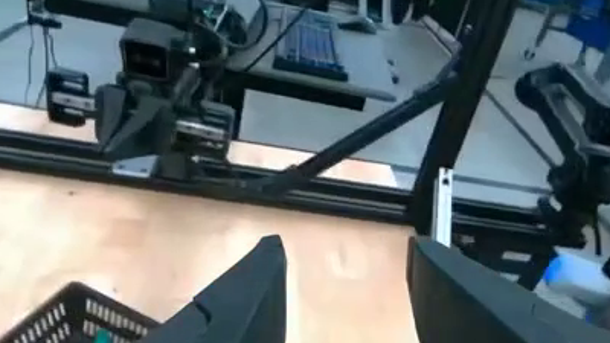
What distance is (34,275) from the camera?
1.700 feet

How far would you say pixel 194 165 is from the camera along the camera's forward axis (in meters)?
0.708

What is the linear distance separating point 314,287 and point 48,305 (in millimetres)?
293

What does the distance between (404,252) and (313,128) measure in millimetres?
1776

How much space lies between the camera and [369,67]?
3.716 ft

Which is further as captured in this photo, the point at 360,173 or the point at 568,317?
the point at 360,173

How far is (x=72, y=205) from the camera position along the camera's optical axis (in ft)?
2.058

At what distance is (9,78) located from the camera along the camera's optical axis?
2.737 m

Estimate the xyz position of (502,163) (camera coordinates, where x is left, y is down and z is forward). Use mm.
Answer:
(-1140, -44, 2864)

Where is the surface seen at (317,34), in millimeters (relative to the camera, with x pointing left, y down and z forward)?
(-31, -337, 1212)

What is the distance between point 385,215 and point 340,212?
6.8cm

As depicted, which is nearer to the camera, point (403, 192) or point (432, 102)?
point (432, 102)

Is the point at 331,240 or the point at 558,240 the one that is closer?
the point at 331,240

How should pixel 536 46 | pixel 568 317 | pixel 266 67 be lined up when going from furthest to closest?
pixel 536 46 → pixel 266 67 → pixel 568 317

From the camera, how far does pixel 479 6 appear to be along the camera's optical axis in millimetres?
599

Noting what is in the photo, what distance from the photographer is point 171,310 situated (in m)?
0.521

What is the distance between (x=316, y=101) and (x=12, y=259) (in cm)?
65.2

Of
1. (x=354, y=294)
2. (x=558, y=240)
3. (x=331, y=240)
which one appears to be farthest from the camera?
(x=558, y=240)

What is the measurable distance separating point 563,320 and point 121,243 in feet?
1.922

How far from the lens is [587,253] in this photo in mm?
811

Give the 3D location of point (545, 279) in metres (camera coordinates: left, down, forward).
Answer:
(-0.396, 0.179, 0.819)

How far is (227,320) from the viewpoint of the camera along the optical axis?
0.069m

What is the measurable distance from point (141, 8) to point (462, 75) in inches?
25.64
